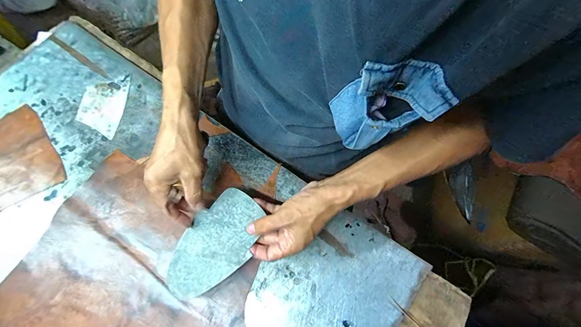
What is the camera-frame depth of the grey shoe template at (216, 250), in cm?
35.9
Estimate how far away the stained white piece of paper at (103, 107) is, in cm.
46.3
